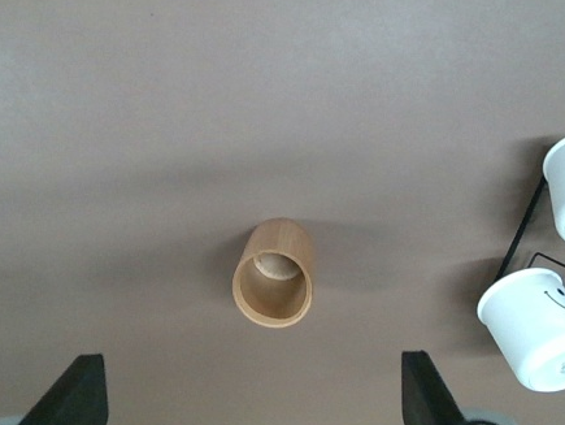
(1) Distance of the spot at pixel (124, 238) relative to the spot at pixel (113, 308)? (Unit: m)
Solution: 0.096 m
(2) What's the distance from my viewpoint to the spot at pixel (355, 113)? (Unit: m)
Solution: 0.576 m
(3) Which one is closer up, the spot at pixel (520, 334) or the spot at pixel (124, 238)?
Solution: the spot at pixel (520, 334)
(4) What depth does the camera see the spot at pixel (433, 189) at? (Unit: m)
Solution: 0.595 m
(5) How far off is the spot at pixel (74, 104) from whoever took this picture? (Unit: m)
Solution: 0.589 m
